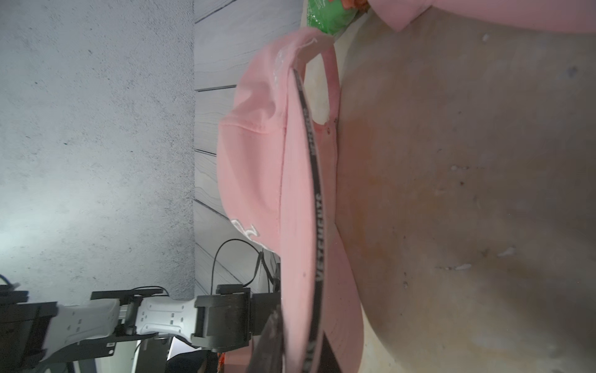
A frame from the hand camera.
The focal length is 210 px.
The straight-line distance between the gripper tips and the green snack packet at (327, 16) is 25.1 centimeters.
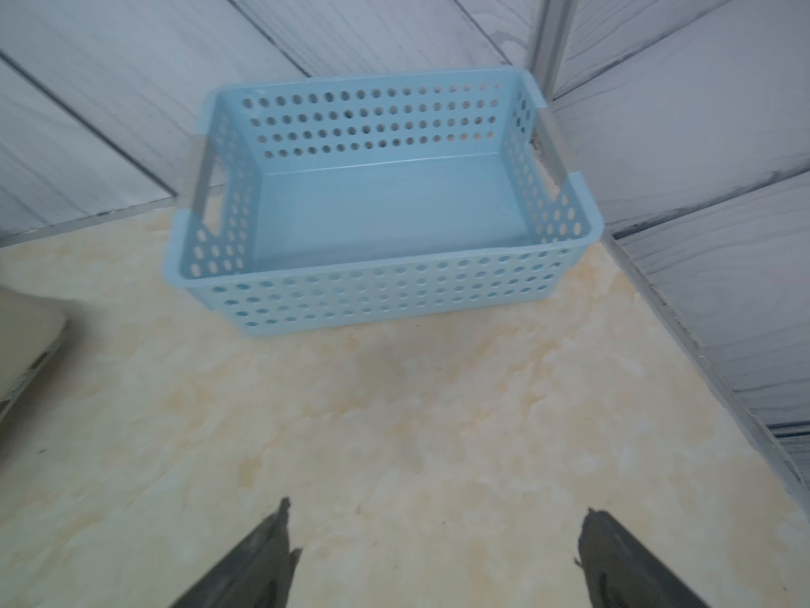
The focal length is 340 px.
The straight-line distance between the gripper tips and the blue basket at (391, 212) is 28.9 centimeters.
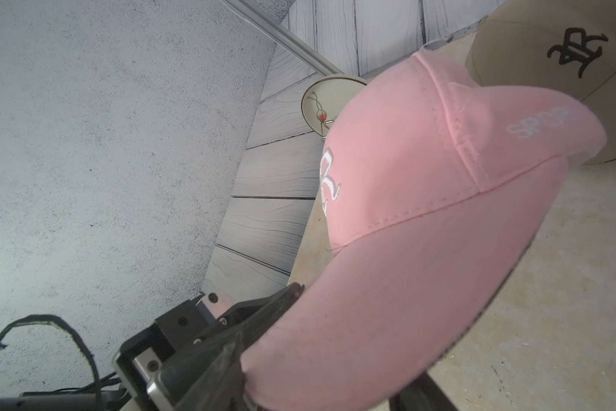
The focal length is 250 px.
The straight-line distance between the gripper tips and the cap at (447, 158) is 8.4 centimeters.
